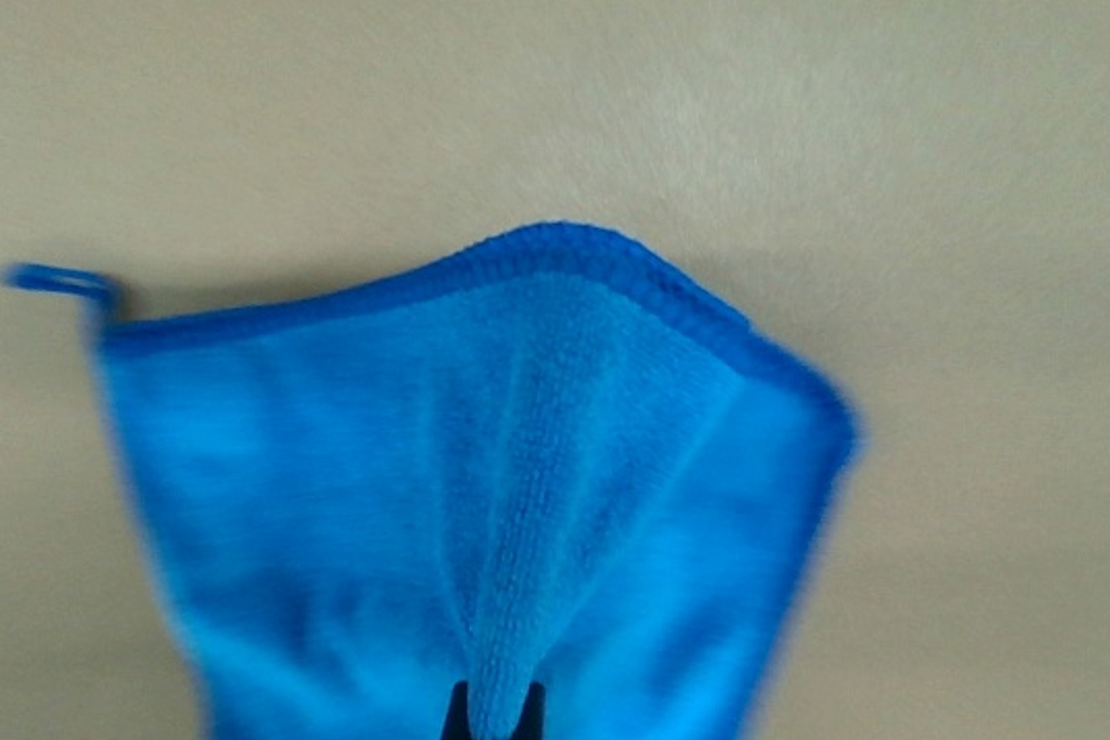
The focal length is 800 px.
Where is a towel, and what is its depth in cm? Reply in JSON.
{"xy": [519, 461], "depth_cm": 16.1}
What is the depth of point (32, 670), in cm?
22.2
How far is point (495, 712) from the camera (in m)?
0.14
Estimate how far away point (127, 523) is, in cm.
21.2
